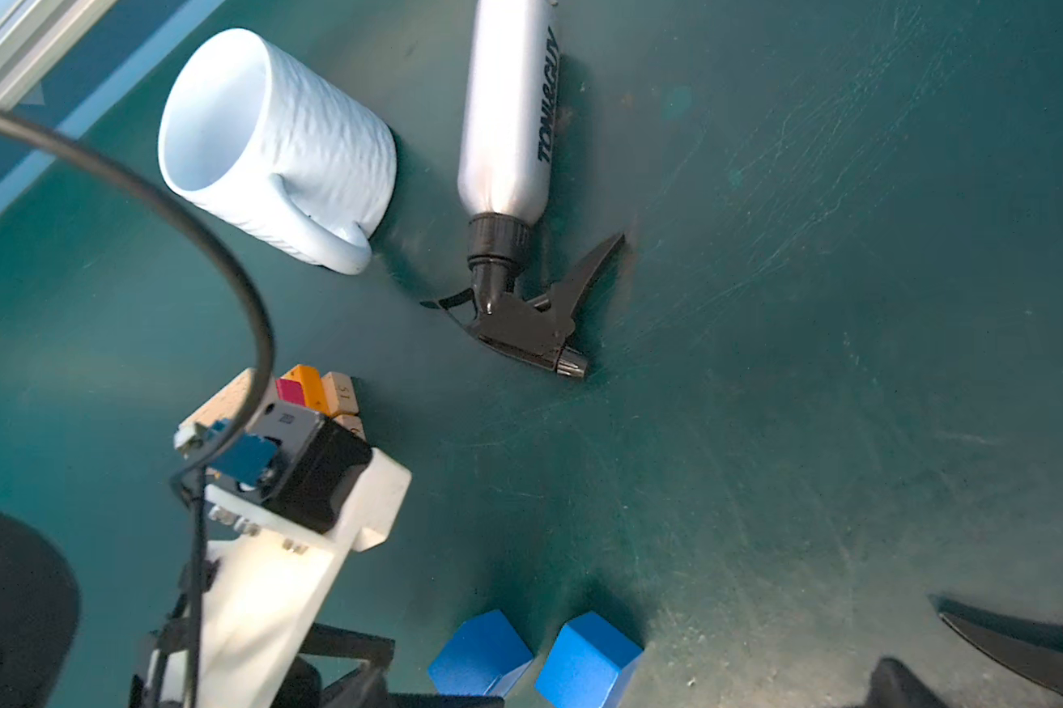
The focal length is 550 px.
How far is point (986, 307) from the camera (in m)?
0.217
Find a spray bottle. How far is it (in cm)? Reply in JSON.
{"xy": [508, 100], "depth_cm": 27.2}
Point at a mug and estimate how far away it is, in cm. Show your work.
Pixel: (302, 151)
Endpoints: (241, 229), (321, 78)
Apparent size = sqrt((321 - 241)^2 + (229 - 78)^2) = 171 px
Physical size: about 9.1 cm
Distance = focal length * physical size / apparent size = 550 * 9.1 / 171 = 29.3 cm
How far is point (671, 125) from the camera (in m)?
0.283
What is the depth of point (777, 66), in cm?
26.6
